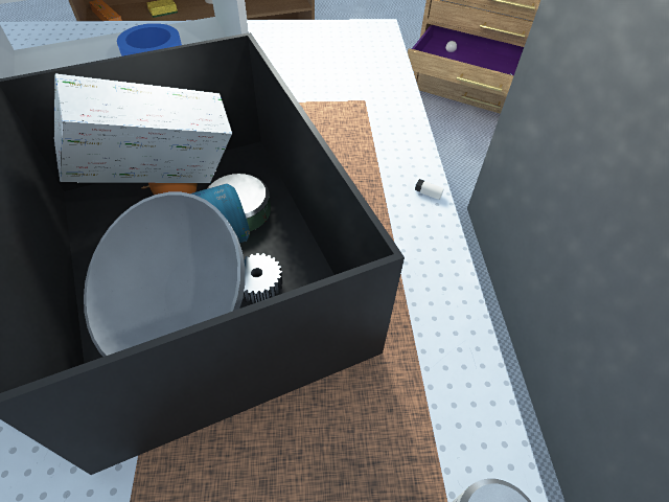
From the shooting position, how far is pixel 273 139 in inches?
24.93

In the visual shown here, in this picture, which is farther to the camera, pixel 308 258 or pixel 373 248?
pixel 308 258

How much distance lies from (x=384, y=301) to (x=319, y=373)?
4.54 inches

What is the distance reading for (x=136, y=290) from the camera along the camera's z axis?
47.2 centimetres

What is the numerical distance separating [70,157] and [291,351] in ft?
1.007

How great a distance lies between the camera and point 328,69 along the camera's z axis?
2.814 ft

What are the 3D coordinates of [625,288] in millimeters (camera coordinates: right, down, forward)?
(481, 61, 755)

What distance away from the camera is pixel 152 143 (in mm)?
494

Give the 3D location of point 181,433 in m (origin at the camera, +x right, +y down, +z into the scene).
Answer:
(-0.144, 0.172, 0.431)

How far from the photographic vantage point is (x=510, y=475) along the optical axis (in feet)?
1.388

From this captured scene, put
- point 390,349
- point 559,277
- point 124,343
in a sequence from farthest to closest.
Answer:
point 559,277
point 390,349
point 124,343

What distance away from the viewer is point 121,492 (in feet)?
1.337

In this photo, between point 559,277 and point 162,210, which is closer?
point 162,210

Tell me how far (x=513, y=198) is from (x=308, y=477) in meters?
0.939

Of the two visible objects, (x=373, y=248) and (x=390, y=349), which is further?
(x=390, y=349)

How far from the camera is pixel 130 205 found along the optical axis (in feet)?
2.042

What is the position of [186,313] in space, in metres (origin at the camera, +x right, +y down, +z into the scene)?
(-0.149, 0.063, 0.461)

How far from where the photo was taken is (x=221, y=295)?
1.487 ft

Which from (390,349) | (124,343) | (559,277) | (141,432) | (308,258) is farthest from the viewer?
(559,277)

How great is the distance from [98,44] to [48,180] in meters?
0.433

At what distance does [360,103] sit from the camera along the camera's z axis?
791 mm

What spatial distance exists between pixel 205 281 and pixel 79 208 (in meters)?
0.277

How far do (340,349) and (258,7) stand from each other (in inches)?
73.16
